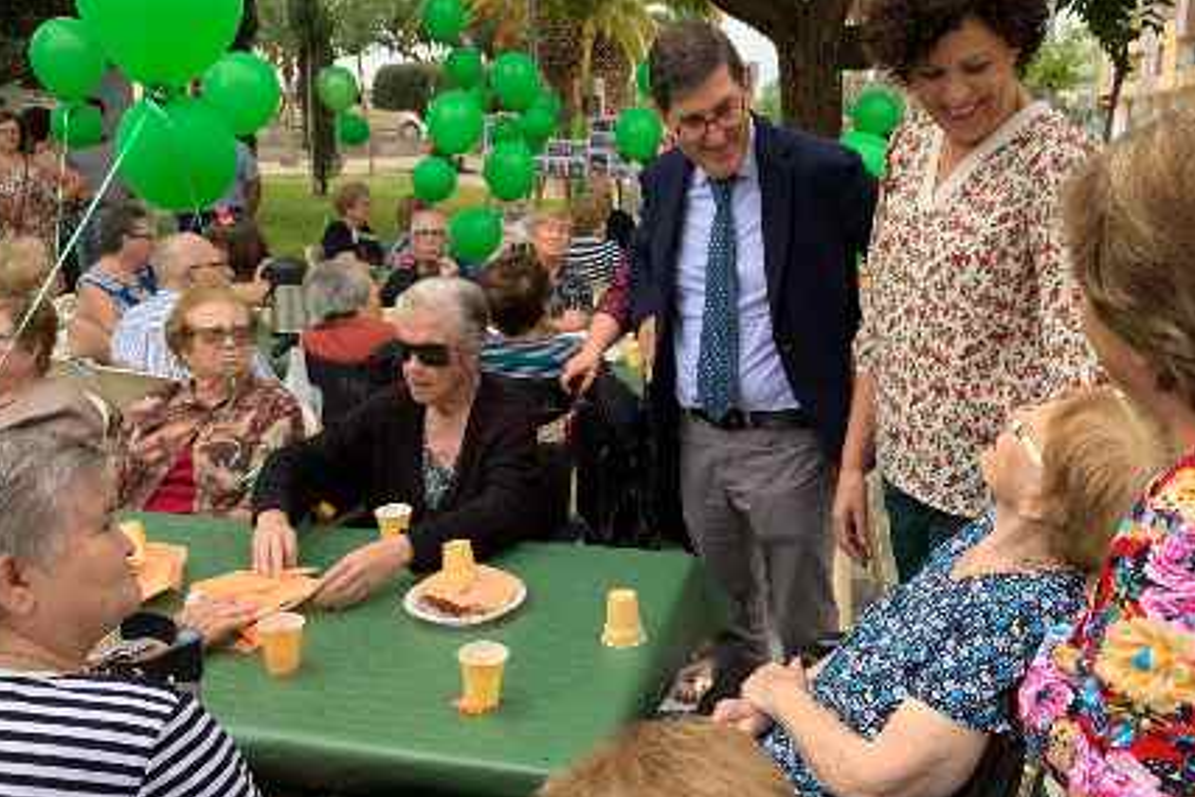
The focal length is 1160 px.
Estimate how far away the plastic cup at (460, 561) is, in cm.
258.6
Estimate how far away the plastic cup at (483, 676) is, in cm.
206.8
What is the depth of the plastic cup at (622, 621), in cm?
232.8
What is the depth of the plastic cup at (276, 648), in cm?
223.6
